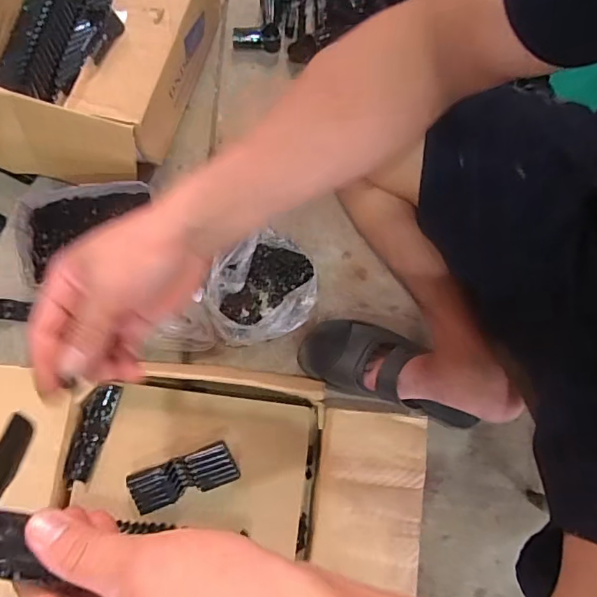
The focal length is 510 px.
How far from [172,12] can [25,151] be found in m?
0.298

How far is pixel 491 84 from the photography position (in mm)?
389

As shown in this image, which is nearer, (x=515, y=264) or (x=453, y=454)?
(x=515, y=264)

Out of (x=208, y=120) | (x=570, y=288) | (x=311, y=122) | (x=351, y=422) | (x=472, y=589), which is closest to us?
(x=311, y=122)

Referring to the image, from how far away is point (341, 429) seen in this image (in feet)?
2.021

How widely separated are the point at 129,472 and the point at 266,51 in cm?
68.4

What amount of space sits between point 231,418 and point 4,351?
366mm

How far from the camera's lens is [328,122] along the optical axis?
0.363 metres

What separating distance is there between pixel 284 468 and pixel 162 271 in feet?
1.367

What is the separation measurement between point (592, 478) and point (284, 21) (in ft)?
2.585

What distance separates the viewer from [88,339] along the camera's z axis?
0.334 metres

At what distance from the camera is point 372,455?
618mm

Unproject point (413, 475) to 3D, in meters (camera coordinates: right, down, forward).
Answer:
(0.142, 0.218, 0.625)

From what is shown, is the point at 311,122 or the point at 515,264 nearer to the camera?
the point at 311,122

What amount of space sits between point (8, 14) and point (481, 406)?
0.882 m

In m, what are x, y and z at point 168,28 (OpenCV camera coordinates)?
(-0.185, -0.383, 0.723)

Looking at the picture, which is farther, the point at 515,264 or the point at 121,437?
the point at 121,437

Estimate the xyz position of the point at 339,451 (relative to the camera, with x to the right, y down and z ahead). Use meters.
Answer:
(0.049, 0.184, 0.613)

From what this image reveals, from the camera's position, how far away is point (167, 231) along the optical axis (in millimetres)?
340

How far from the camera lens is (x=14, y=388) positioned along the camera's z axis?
607 mm

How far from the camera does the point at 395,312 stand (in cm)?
79.1

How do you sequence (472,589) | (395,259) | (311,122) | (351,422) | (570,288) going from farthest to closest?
(472,589)
(351,422)
(395,259)
(570,288)
(311,122)

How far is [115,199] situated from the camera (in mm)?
754
